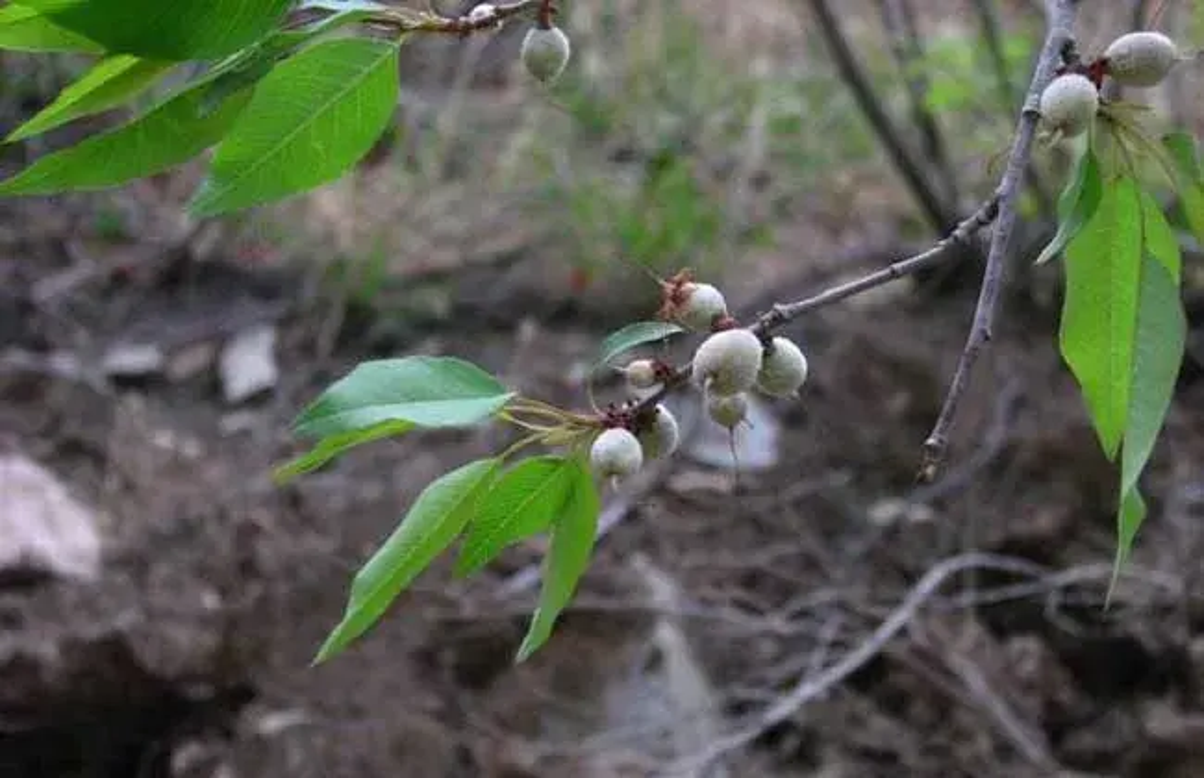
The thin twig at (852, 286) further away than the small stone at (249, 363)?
Nope
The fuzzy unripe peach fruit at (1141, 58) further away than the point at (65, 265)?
Nope
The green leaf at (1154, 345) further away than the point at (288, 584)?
Nope
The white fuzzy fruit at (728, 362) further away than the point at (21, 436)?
Nope
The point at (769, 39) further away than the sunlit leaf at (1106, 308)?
Yep
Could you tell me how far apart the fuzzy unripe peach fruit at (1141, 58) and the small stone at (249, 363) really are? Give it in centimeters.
98.8 centimeters
